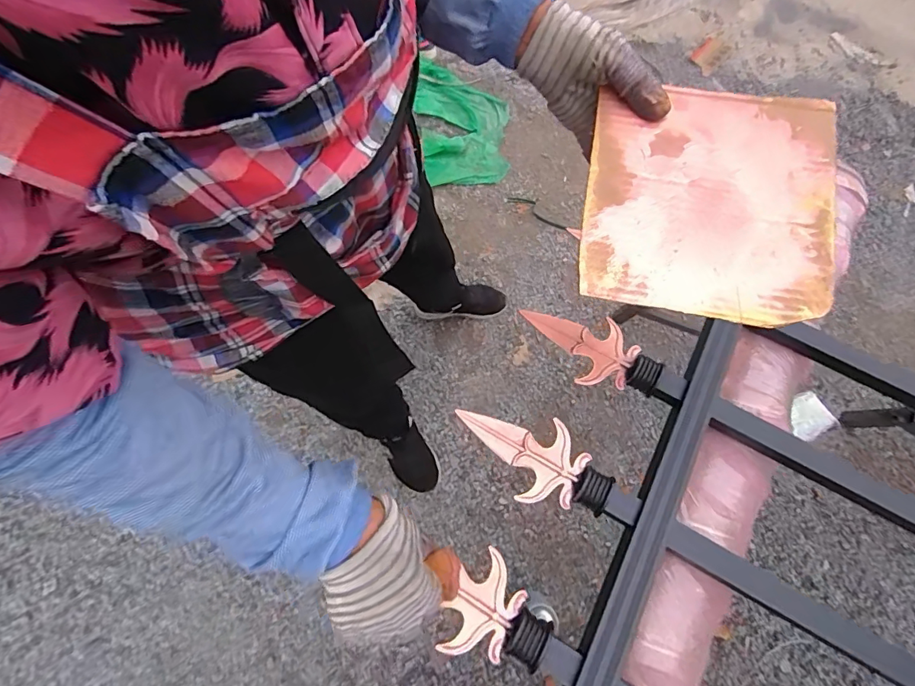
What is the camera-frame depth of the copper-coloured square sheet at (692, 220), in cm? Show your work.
Edge pixels: (584, 206), (835, 206)
Actual size across the view: about 18.5 cm
Size in pixels = 835 - 584 = 251 px
Focal length: about 480 px
Distance from the camera = focal length * actual size / size in pixels = 480 * 18.5 / 251 = 35.4 cm
